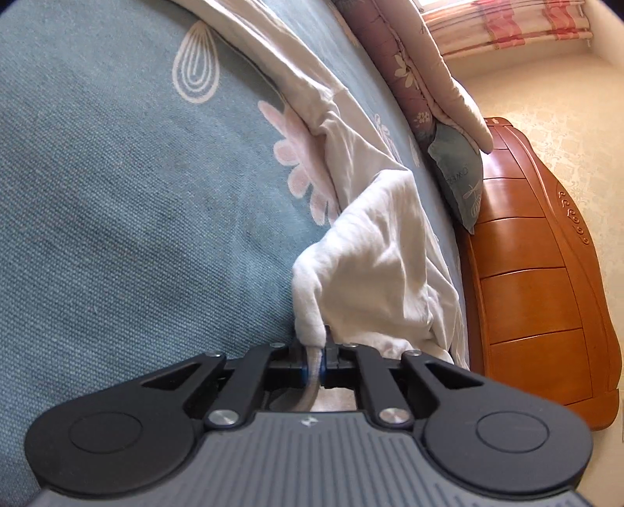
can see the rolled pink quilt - YES
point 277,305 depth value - 148 mm
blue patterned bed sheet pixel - 117,195
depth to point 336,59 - 373 mm
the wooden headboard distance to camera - 806 mm
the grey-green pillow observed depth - 887 mm
